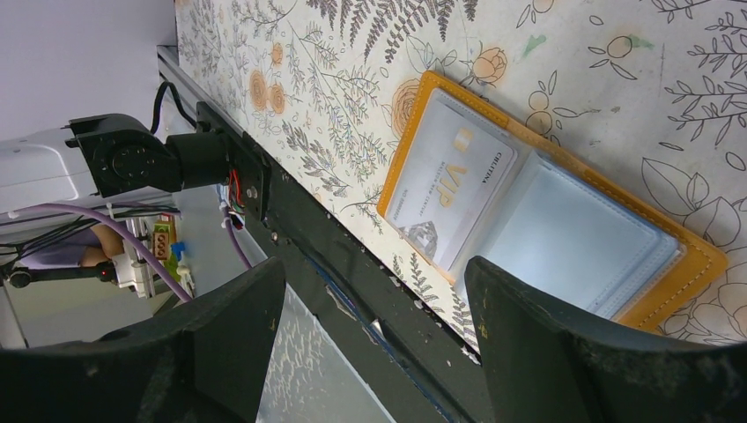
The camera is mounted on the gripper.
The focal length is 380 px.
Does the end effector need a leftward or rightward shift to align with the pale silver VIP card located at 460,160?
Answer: right
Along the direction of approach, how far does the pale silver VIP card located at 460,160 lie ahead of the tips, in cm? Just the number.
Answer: 7
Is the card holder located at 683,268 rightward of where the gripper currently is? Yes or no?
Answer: yes
